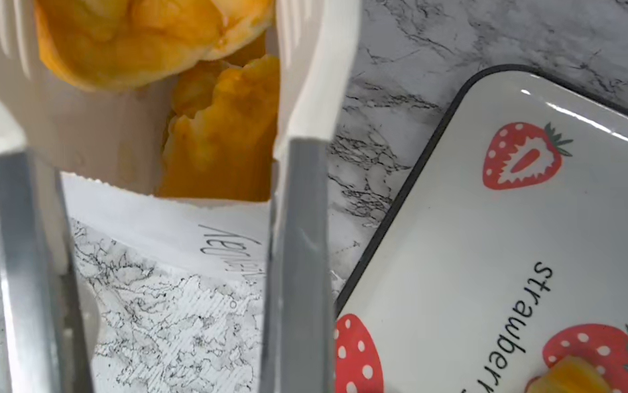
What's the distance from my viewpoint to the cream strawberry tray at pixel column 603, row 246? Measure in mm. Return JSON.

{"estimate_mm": 389}

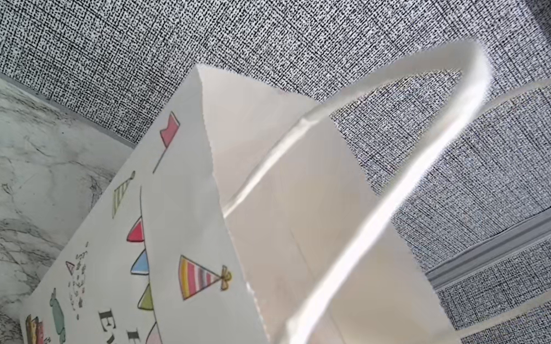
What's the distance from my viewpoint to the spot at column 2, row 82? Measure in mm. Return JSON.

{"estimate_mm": 405}

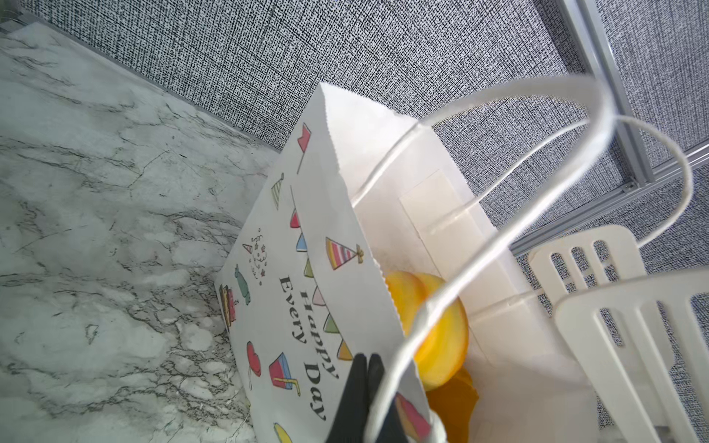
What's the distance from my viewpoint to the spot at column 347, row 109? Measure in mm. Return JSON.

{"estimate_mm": 142}

